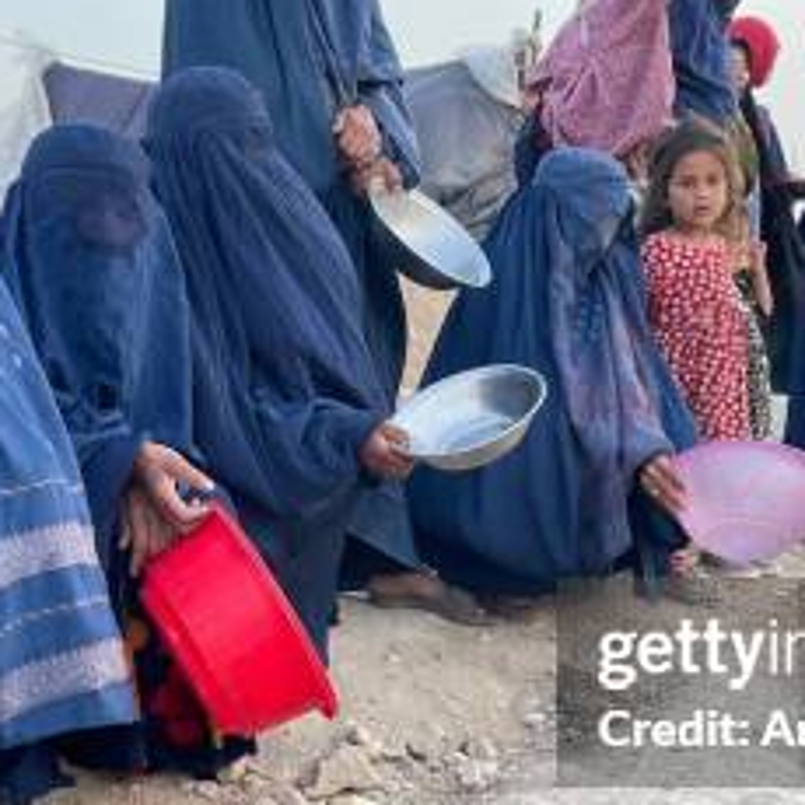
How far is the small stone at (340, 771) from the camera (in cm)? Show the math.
Opposite edges: (306, 788), (381, 776)
True size ~ 13.6 cm
Size in pixels = sqrt((381 - 306)**2 + (788 - 776)**2) = 76 px
Focal length ~ 1730 px
Depth = focal length * true size / size in pixels = 1730 * 13.6 / 76 = 309.6 cm
